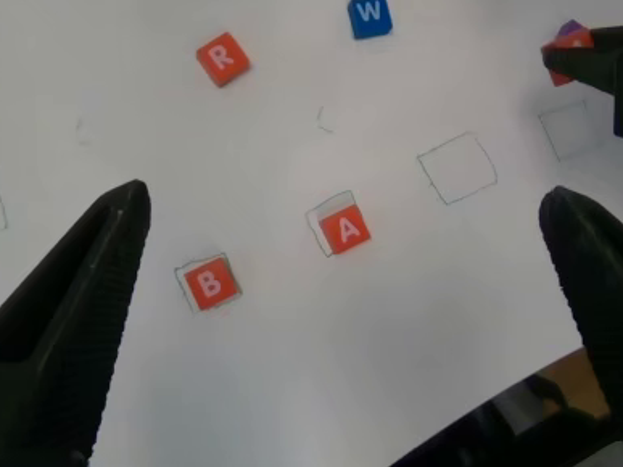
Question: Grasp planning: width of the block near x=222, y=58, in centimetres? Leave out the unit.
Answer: 3

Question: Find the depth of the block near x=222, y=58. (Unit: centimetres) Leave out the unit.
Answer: 40

